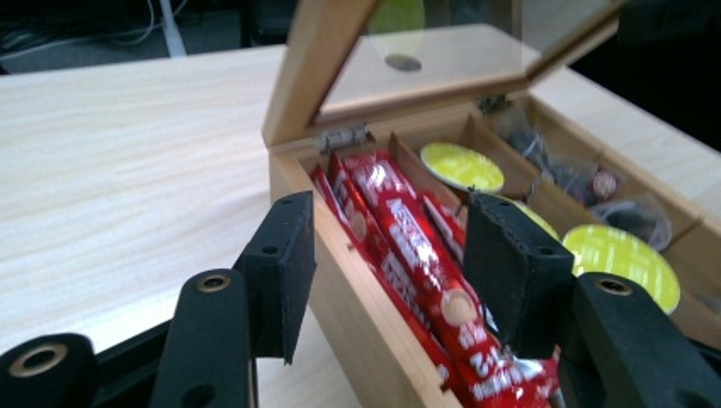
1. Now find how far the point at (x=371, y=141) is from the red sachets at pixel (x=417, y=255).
Somewhere around 9.4 cm.
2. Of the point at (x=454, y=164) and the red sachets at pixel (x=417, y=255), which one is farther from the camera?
The point at (x=454, y=164), it's more distant.
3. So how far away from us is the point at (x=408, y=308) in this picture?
That's 16.8 cm.
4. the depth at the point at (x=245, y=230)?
26.4 cm.
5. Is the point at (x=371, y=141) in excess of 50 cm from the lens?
No.
